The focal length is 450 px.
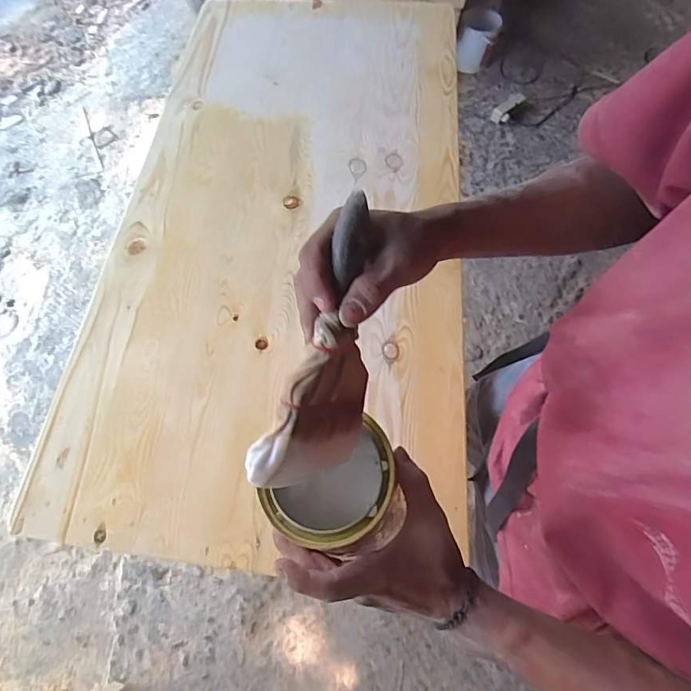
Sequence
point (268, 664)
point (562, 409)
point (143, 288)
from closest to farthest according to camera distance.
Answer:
point (562, 409) < point (143, 288) < point (268, 664)

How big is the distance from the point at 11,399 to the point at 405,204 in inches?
55.33

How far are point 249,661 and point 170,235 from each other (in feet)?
3.47

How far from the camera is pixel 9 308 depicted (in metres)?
1.58

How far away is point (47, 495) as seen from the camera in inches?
23.33

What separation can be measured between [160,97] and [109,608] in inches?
83.05

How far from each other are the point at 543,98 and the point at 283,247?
1.83 meters

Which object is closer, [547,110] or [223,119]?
[223,119]

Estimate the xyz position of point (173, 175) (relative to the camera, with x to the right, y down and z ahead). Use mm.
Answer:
(-322, -317, 786)

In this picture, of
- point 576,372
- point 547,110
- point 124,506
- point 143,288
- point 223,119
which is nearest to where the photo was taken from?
point 576,372

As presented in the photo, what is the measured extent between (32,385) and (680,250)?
5.490 feet

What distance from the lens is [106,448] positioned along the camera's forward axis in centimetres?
60.7

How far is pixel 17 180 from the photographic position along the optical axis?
1.89m

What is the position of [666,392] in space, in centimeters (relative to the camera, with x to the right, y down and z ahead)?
(17.9, 2.5, 27.7)

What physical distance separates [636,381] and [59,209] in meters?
2.08

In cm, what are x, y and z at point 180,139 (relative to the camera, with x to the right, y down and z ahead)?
(-32.1, -40.0, 81.3)

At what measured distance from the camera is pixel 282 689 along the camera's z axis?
1.15 metres

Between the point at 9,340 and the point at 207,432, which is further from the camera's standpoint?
the point at 9,340

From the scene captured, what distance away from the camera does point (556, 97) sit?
200.9cm

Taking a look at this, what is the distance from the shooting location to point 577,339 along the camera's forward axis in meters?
0.34

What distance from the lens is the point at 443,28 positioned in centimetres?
97.5

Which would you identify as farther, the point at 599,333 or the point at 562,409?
the point at 562,409

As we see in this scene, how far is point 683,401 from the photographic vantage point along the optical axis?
260mm
